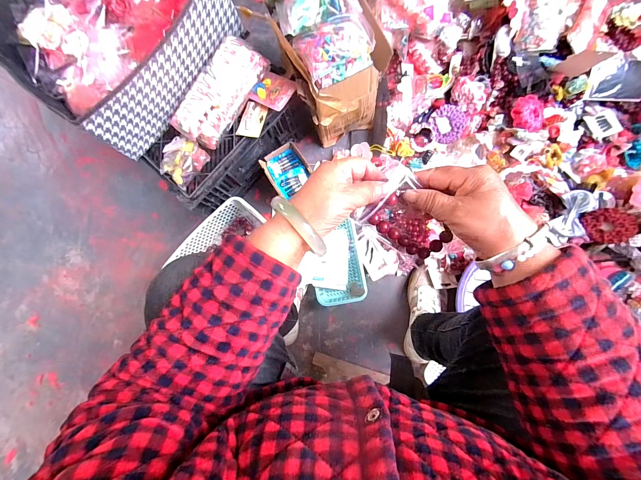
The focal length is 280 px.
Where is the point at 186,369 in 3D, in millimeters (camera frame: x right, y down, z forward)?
(-117, 113, 244)

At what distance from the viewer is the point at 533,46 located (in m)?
0.711

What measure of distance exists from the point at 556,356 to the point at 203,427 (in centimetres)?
29.3

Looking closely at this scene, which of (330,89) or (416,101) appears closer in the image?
(330,89)

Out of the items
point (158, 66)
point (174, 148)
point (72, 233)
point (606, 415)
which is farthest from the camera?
point (72, 233)

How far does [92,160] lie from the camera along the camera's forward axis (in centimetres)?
91.9

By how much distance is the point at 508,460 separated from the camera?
8.27 inches

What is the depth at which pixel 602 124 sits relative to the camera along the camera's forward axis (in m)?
0.714

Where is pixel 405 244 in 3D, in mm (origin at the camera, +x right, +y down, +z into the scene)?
(95, 5, 310)

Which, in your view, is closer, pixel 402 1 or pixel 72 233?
pixel 402 1

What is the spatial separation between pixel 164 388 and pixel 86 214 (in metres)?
0.928

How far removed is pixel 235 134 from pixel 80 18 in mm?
339

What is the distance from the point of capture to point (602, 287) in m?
0.217

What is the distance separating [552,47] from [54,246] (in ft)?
5.091

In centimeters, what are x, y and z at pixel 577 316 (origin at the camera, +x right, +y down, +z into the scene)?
(19.4, 5.8, 21.1)

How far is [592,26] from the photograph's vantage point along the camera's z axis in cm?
71.1

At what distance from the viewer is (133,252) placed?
0.850 m

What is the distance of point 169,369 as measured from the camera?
24.2 centimetres

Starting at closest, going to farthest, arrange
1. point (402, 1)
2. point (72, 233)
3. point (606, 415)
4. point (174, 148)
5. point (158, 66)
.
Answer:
point (606, 415) → point (158, 66) → point (174, 148) → point (402, 1) → point (72, 233)

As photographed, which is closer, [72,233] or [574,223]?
[574,223]

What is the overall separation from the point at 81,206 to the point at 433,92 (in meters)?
1.139

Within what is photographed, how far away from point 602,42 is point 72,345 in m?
1.756

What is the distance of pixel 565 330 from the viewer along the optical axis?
0.702ft
